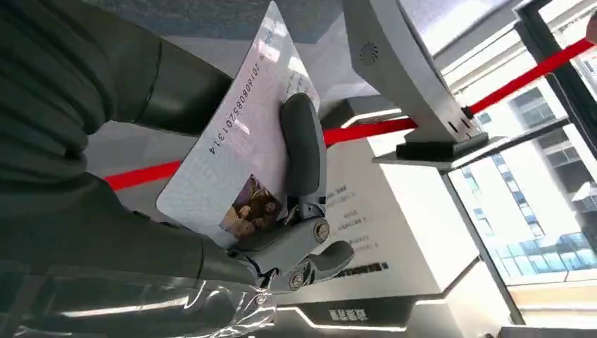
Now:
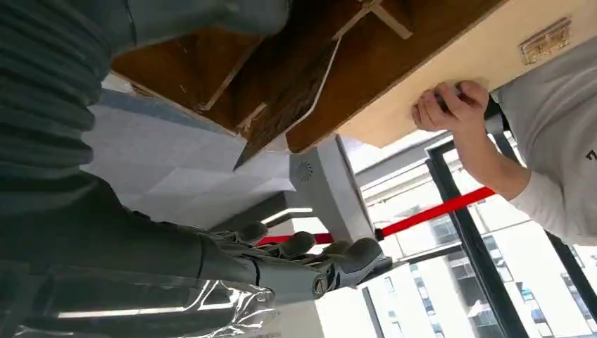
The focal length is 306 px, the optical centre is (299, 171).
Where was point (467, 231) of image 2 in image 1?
[576, 99]
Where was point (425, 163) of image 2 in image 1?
[514, 27]
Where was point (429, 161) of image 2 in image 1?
[520, 24]
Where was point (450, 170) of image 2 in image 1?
[552, 31]
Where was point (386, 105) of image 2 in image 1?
out of view
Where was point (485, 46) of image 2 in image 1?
out of view
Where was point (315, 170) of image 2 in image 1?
[381, 49]
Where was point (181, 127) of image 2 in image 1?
[228, 42]
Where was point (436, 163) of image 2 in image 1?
[530, 25]
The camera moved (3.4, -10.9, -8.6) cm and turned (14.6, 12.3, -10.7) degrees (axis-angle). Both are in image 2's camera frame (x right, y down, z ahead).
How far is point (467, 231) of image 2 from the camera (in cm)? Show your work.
Match in image 1: (576, 99)
Lens distortion: small
Without the rotation = (576, 99) rotated by (-14.6, -12.3, 10.7) degrees = (474, 222)
Parallax in y = 222 - 231 = -9 px, too small to triangulate
Depth ≈ 309.2 cm
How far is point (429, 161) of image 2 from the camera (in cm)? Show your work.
Match in image 1: (520, 24)
Lens distortion: small
Without the rotation = (520, 24) rotated by (-14.6, -12.3, 10.7) degrees = (434, 152)
Parallax in y = 152 - 161 = -9 px, too small to triangulate
Depth ≈ 340.4 cm
